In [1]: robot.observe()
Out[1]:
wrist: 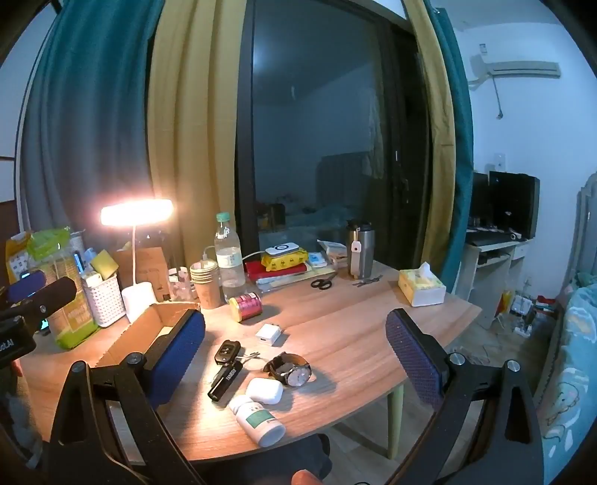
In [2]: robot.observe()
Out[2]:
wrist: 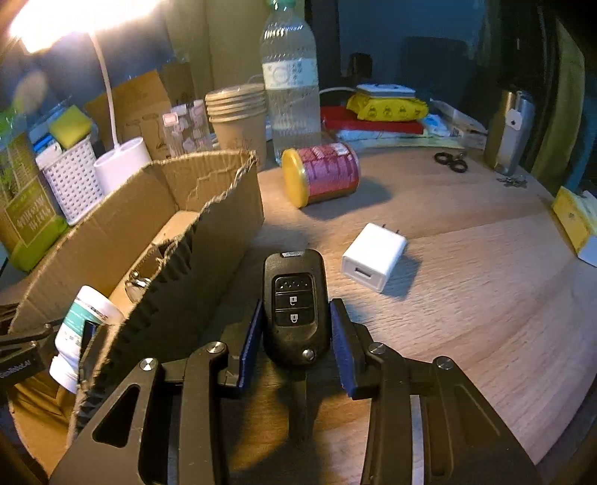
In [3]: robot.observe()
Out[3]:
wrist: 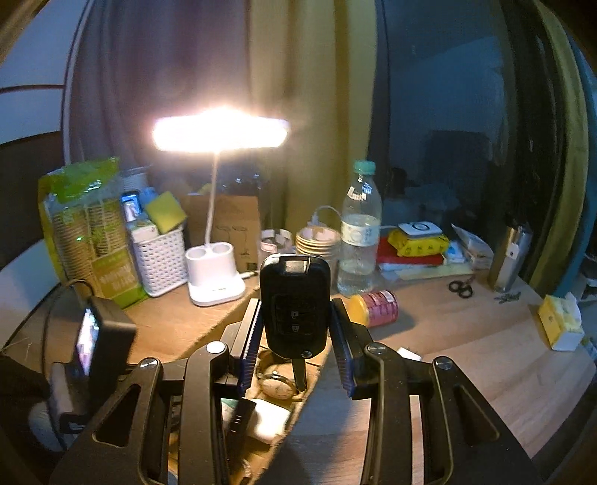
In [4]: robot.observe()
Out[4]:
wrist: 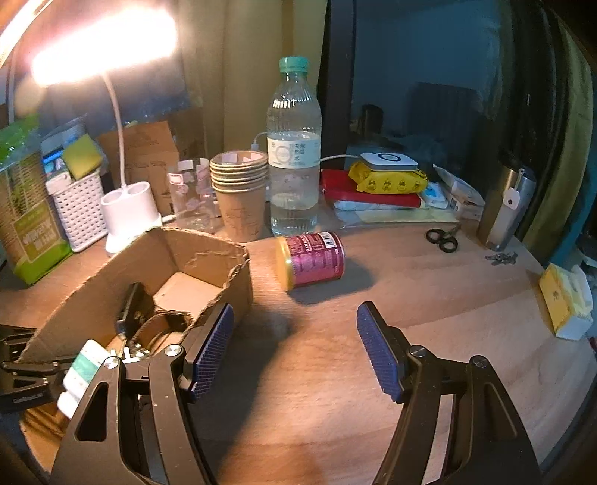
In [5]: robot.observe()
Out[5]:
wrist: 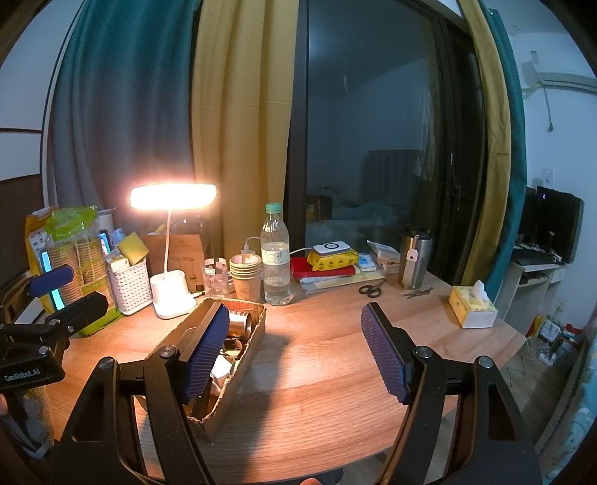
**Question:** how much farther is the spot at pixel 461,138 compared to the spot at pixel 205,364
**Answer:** The camera's distance to the spot at pixel 461,138 is greater than its distance to the spot at pixel 205,364 by 29.9 inches.

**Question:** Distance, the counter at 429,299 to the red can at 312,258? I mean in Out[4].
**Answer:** The straight-line distance between the counter at 429,299 and the red can at 312,258 is 5.9 inches.

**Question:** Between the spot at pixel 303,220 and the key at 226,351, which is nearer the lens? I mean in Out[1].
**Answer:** Of the key at 226,351 and the spot at pixel 303,220, the camera is closer to the key at 226,351.

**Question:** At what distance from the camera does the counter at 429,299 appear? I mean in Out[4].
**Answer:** The camera depth at the counter at 429,299 is 9.1 inches.

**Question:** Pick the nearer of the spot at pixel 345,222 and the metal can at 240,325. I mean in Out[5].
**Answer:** Of the spot at pixel 345,222 and the metal can at 240,325, the shallower in depth is the metal can at 240,325.

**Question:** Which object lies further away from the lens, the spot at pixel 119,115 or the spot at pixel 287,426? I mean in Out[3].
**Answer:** Ranking the spot at pixel 119,115 and the spot at pixel 287,426 by depth, the farther comes out as the spot at pixel 119,115.

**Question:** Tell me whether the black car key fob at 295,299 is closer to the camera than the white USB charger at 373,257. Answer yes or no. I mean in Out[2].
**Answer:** yes

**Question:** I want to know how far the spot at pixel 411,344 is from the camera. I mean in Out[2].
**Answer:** The spot at pixel 411,344 appears at a camera distance of 4.8 inches.

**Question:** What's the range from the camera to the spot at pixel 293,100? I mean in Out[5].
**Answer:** Measured from the camera, the spot at pixel 293,100 is 24.3 inches away.

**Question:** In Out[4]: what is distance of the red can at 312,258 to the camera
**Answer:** The red can at 312,258 sits 8.6 inches from the camera.

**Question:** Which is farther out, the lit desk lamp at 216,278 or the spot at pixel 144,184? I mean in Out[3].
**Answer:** Depth comparison of the lit desk lamp at 216,278 and the spot at pixel 144,184: the farther is the spot at pixel 144,184.

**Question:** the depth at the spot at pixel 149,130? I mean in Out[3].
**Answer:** The camera depth at the spot at pixel 149,130 is 16.8 inches.

